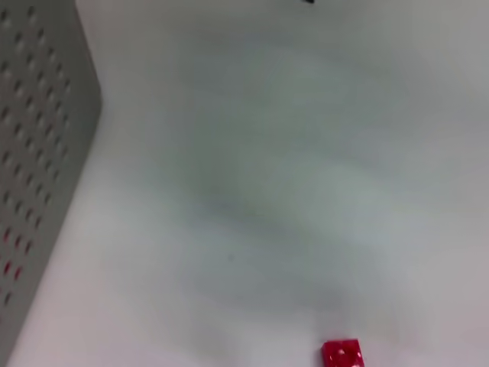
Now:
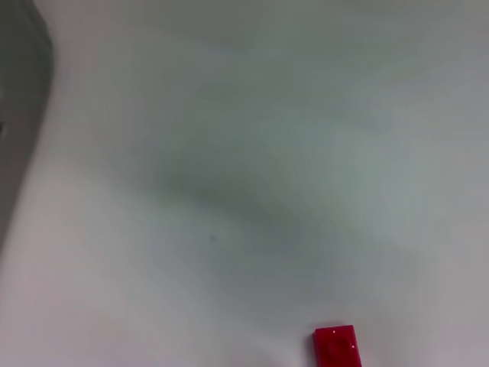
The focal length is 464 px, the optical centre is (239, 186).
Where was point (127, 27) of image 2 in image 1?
[162, 77]
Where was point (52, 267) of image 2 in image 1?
[90, 277]
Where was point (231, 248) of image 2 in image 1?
[248, 264]
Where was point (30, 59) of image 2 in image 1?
[89, 96]
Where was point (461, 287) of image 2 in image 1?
[448, 304]
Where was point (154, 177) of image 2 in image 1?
[183, 202]
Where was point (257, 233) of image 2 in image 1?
[272, 252]
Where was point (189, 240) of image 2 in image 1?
[212, 257]
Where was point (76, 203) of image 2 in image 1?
[113, 222]
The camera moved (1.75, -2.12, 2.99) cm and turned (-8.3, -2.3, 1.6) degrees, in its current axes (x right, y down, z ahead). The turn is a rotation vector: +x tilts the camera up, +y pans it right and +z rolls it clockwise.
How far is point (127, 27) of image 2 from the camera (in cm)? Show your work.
In image 1: (162, 77)
Lens distortion: small
Without the rotation = (162, 77) rotated by (8.3, 2.3, -1.6) degrees = (174, 6)
Disparity in x = 174 - 127 = 47 px
Pixels from centre = 174 - 239 = -65 px
Depth = (focal length * move right - pixels from centre * move ahead) / disparity = (464 * 1.75 - (-65) * 2.99) / 47 = (812 - (-194.35)) / 47 = 1006.35 / 47 = 21.4 cm
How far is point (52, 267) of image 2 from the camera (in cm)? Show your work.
In image 1: (90, 277)
Lens distortion: small
Without the rotation = (90, 277) rotated by (8.3, 2.3, -1.6) degrees = (114, 212)
Disparity in x = 114 - 52 = 62 px
Pixels from centre = 114 - 239 = -125 px
Depth = (focal length * move right - pixels from centre * move ahead) / disparity = (464 * 1.75 - (-125) * 2.99) / 62 = (812 - (-373.75)) / 62 = 1185.75 / 62 = 19.1 cm
